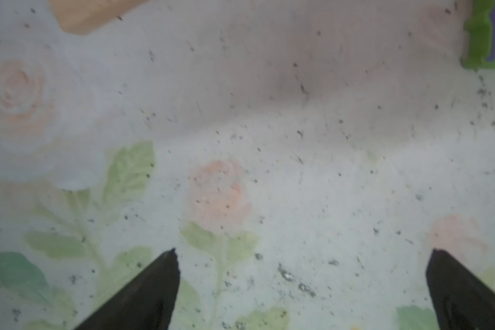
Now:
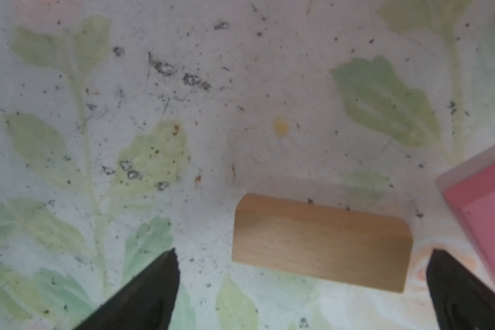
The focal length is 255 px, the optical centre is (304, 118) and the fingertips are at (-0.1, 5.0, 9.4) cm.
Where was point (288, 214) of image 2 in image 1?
out of view
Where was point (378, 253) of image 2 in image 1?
out of view
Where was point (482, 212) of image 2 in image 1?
out of view
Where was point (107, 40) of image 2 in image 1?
[253, 248]
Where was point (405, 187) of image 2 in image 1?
out of view
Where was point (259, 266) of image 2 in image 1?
out of view
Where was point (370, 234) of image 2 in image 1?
out of view
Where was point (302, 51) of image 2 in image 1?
[381, 292]
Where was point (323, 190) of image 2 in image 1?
out of view
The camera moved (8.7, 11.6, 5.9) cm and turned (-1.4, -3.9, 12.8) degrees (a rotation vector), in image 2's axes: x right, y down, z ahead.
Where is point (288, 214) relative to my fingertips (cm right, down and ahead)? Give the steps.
Match in image 1: out of view, so can't triangulate
Depth by eye ≈ 11.0 cm
Right of the camera ≈ -0.7 cm
Down from the camera ≈ 3.8 cm
Offset = (right, down, depth) - fingertips = (-0.7, 3.8, 11.0) - (-0.1, 5.0, 9.4) = (-0.6, -1.2, 1.6) cm
Between the fingers? no
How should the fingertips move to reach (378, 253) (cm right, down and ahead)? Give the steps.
Match in image 1: out of view, so can't triangulate
Depth by eye ≈ 10.6 cm
Right of the camera ≈ 3.1 cm
Down from the camera ≈ 5.2 cm
Offset = (right, down, depth) - fingertips = (3.1, 5.2, 10.6) - (-0.1, 5.0, 9.4) = (3.2, 0.2, 1.2) cm
Between the fingers? maybe
